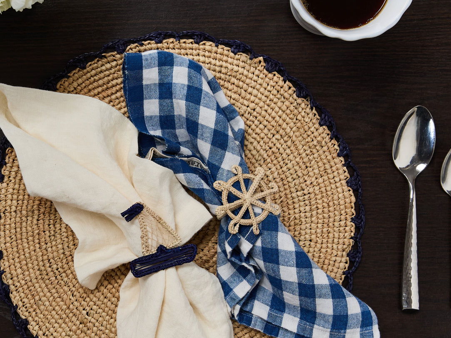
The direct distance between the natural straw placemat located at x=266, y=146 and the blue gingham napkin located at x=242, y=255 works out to 4.5 inches.
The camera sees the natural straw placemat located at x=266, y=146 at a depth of 23.4 inches.
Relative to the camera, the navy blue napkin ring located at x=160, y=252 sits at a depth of 22.0 inches.
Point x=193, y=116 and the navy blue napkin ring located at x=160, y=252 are 5.3 inches apart.
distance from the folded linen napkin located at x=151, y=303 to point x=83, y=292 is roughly 3.2 inches
